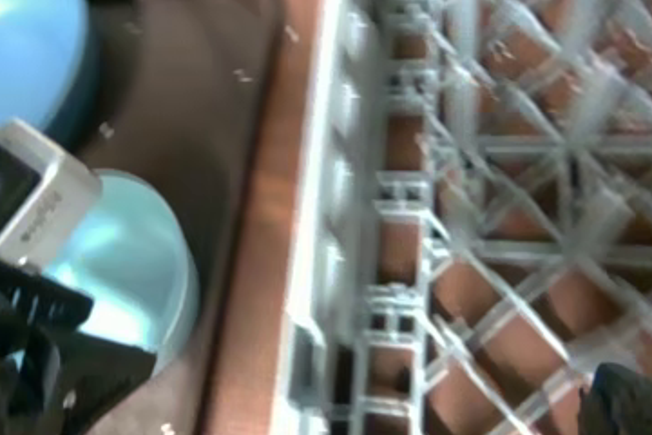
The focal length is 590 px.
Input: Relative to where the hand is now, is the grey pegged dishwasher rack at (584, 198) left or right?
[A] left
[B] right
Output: [B] right
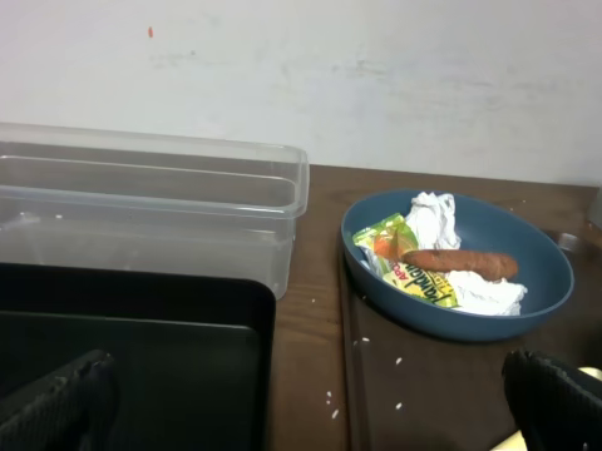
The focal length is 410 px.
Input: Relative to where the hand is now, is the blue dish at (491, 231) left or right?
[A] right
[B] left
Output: [A] right
